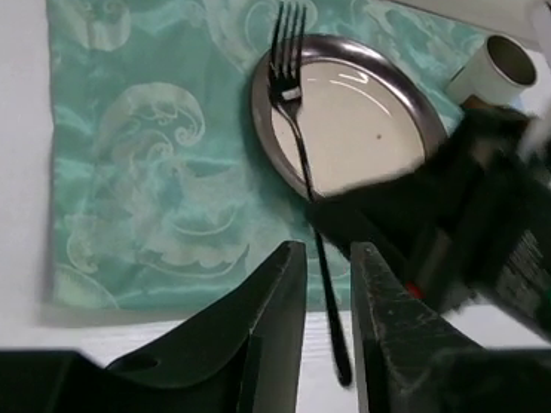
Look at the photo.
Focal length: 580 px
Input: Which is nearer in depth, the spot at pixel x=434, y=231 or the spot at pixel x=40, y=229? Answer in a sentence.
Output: Comparing the spot at pixel x=434, y=231 with the spot at pixel x=40, y=229, the nearer to the camera is the spot at pixel x=434, y=231.
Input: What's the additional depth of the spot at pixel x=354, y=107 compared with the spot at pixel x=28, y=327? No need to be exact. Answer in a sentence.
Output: The distance from the camera to the spot at pixel x=354, y=107 minus the distance to the spot at pixel x=28, y=327 comes out to 0.19 m.
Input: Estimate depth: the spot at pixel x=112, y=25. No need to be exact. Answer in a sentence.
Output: The z-distance from the camera to the spot at pixel x=112, y=25 is 0.53 m.
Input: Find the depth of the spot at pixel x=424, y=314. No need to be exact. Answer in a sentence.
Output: From the lens, the spot at pixel x=424, y=314 is about 0.09 m away.
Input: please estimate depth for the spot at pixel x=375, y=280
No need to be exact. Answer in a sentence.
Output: Looking through the camera, the spot at pixel x=375, y=280 is about 0.11 m away.
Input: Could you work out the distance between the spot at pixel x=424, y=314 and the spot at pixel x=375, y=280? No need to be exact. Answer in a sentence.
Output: From the spot at pixel x=424, y=314 to the spot at pixel x=375, y=280 it is 0.02 m.
